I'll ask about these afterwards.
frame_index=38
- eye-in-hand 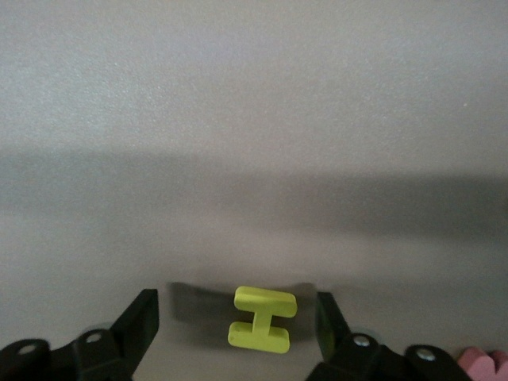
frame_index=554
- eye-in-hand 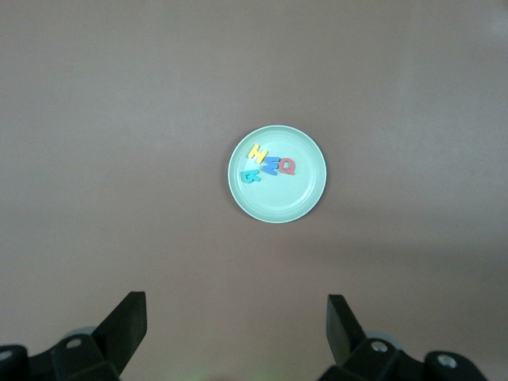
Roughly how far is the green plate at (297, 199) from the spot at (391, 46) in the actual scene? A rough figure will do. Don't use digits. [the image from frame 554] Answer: Thirty-six centimetres
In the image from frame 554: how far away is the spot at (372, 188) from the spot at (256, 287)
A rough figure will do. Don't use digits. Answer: Thirty-three centimetres
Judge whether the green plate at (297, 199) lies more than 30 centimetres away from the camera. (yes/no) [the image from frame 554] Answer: Yes
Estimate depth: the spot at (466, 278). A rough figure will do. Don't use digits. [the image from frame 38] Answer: Sixteen centimetres
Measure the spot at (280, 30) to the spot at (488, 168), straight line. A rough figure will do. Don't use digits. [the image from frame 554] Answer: Fifty-two centimetres
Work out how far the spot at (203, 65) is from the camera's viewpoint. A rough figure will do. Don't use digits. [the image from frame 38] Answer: Fourteen centimetres
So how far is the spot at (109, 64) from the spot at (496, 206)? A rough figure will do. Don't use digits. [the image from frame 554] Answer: Eighty-seven centimetres
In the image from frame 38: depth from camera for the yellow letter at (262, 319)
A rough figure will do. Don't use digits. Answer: Fifteen centimetres
